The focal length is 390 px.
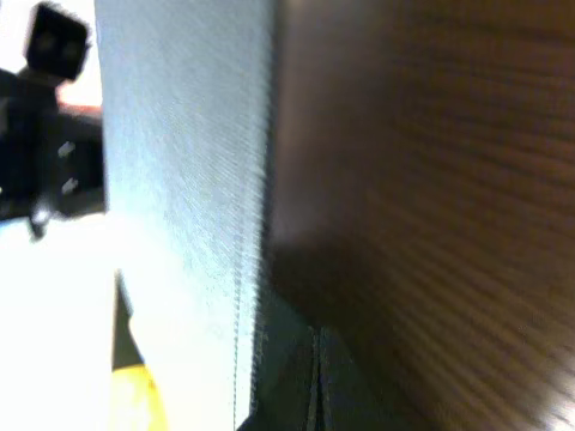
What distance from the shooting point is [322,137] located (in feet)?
0.644

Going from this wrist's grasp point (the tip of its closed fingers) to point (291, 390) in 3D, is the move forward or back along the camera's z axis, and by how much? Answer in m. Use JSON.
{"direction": "back", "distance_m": 0.031}

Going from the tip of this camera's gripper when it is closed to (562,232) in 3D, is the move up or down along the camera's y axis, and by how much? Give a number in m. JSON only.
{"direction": "up", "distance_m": 0.030}

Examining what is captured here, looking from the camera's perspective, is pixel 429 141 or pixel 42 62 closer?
pixel 429 141

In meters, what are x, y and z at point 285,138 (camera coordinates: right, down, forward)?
(-0.001, -0.045, 0.227)

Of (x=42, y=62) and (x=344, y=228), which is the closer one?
(x=344, y=228)

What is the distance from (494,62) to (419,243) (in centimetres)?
6.7

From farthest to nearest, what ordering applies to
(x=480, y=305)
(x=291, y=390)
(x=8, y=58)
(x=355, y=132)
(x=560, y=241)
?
(x=8, y=58), (x=355, y=132), (x=480, y=305), (x=560, y=241), (x=291, y=390)

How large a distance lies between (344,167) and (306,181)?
0.104 feet

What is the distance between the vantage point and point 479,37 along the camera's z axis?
123mm

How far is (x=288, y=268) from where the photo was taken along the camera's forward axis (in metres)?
0.225

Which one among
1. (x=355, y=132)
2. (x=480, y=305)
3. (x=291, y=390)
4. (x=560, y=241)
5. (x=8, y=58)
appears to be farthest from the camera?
(x=8, y=58)

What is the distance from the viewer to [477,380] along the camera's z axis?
0.125 m

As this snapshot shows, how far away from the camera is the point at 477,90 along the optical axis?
0.124 meters

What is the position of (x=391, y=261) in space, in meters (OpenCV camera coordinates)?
(0.043, 0.019, 0.158)

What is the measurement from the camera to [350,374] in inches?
2.66

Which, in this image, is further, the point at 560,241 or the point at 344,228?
the point at 344,228

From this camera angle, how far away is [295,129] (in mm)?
218

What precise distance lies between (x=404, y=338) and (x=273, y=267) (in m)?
0.105

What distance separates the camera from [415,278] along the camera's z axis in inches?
5.79

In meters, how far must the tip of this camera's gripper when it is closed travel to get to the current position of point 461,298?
0.065

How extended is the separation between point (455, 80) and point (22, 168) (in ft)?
0.781

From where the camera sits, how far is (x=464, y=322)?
0.129 meters

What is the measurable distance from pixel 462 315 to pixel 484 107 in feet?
0.230

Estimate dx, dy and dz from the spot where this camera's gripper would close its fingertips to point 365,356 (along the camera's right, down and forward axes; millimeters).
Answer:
(29, 28, 76)

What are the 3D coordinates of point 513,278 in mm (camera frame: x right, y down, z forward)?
(70, 19, 115)

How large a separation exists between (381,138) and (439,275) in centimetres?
6.1
